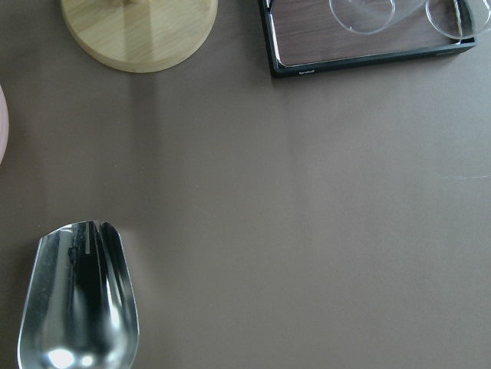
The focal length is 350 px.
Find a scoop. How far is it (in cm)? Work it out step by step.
Pixel: (77, 300)
Opposite edges: (26, 295), (133, 295)
Span in pixels = 133 - 26 = 107 px
True span ≈ 8.8 cm
Depth = focal length * true span / span in pixels = 350 * 8.8 / 107 = 28.8 cm
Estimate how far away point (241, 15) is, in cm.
35.7
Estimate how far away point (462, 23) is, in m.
0.361
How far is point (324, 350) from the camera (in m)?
0.339
